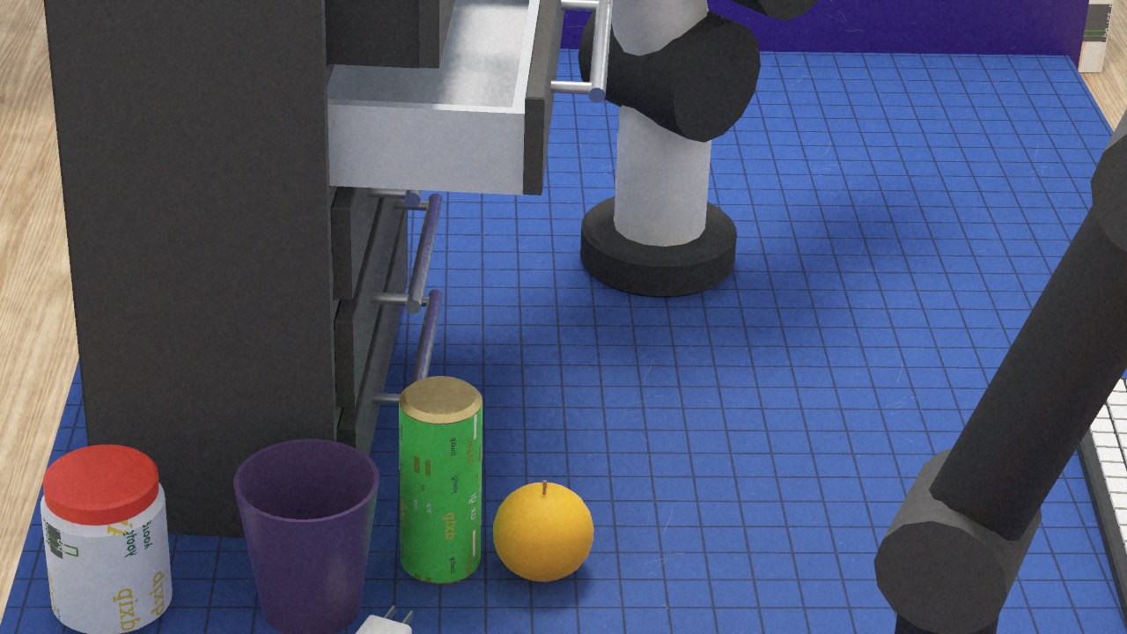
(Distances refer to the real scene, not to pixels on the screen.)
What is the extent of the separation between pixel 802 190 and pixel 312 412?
2.182 ft

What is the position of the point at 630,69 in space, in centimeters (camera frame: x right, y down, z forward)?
(5.2, -19.2, 167.8)

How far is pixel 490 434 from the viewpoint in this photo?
62.04 inches

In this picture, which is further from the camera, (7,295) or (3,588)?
(7,295)

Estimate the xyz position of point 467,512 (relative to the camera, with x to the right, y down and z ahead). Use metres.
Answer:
(-0.062, 0.126, 1.396)

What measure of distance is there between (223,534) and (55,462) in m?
0.149

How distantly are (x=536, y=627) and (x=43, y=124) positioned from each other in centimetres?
232.8

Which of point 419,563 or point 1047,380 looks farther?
point 419,563

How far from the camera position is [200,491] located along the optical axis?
1.441 m

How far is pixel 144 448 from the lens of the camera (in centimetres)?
142.6

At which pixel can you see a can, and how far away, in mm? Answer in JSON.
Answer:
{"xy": [440, 479], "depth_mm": 1374}

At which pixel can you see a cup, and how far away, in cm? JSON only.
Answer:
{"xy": [313, 552], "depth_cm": 132.4}

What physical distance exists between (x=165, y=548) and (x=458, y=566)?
189mm

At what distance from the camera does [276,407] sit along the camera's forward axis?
140.4 cm

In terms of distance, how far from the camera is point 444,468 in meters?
1.369

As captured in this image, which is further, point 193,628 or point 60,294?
point 60,294

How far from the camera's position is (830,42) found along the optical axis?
7.166 feet

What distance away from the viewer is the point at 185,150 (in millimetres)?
1312

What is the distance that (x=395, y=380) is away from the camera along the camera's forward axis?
1.634 metres
